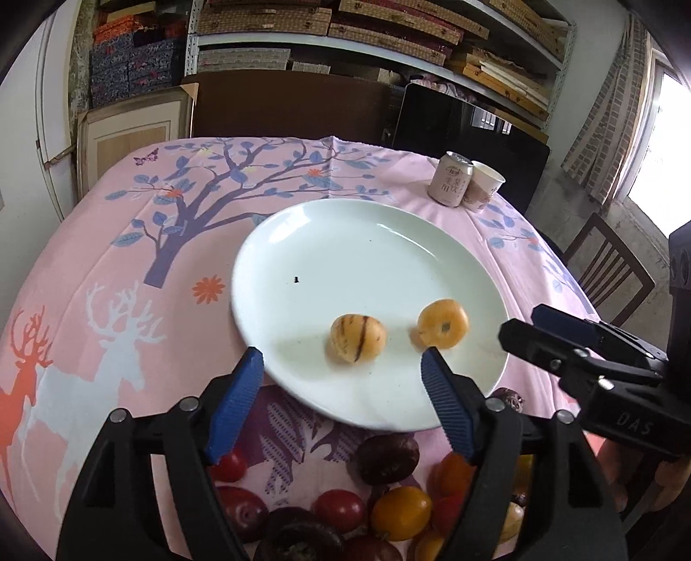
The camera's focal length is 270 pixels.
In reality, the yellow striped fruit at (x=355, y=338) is 40 millimeters wide.
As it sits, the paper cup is 83 millimeters tall.
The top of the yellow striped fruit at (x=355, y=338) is 41 millimeters above the table.
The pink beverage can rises 85 millimeters from the table.
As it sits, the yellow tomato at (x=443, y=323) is 41 millimeters tall.
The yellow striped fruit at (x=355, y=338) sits 177 millimeters from the camera.
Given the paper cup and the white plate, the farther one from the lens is the paper cup.
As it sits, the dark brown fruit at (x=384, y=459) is 38 millimeters tall.
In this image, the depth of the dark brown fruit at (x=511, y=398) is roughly 180 millimeters.
